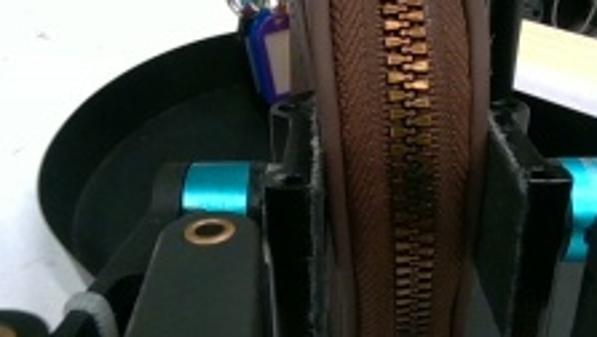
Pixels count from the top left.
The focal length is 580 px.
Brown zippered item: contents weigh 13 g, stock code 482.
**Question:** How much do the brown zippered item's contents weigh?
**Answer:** The brown zippered item's contents weigh 13 g.

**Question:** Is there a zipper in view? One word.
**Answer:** Yes

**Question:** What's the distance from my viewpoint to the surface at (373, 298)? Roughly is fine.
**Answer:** 0.10 m.

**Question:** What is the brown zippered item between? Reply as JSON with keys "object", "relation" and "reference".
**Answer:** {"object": "brown zippered item", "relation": "between", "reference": "black gripper jaws"}

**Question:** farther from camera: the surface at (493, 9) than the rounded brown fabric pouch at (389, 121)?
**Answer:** Yes.

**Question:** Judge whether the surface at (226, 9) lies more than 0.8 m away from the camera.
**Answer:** No.

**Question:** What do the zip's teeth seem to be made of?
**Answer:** The zip's teeth seem to be made of metal.

